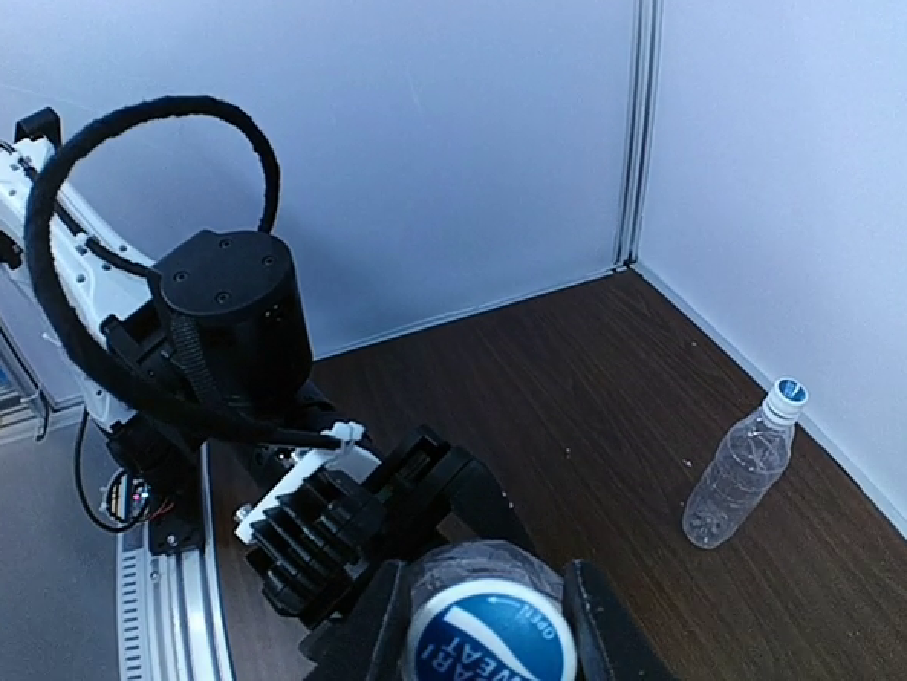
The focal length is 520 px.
> Could you estimate how far the blue label at (488, 635) is from the camera?
A) 7 centimeters
B) 5 centimeters
A
> The bottle at (753, 455) — depth?
A) 57 centimeters
B) 37 centimeters
B
> how much left or right till im lined up with the cap at (783, 404)
A) left 23 centimeters
B) right 23 centimeters
B
> hmm, the bottle at (753, 455)... left of my hand or right?
A) right
B) left
A
